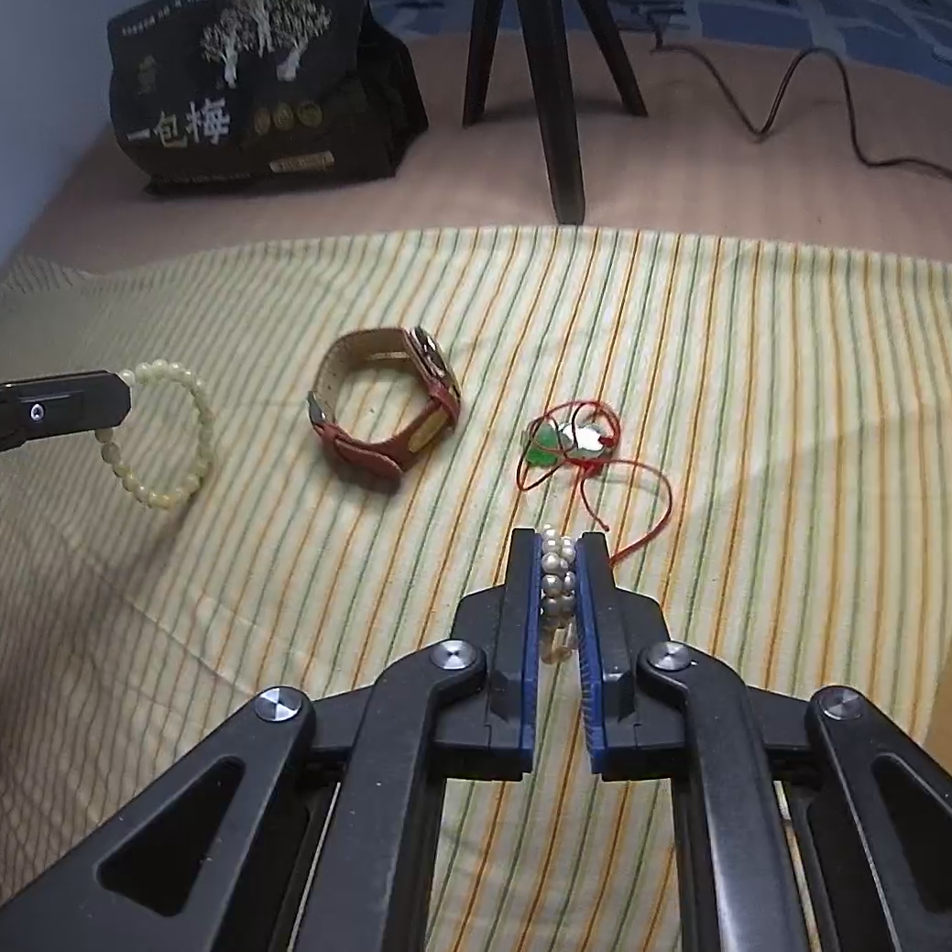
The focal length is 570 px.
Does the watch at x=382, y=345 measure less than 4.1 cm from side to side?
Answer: No
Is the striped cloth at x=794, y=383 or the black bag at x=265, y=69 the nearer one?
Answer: striped cloth
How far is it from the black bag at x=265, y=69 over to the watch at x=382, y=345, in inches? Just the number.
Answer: 8.0
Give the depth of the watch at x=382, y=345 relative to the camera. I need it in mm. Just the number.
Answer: 226
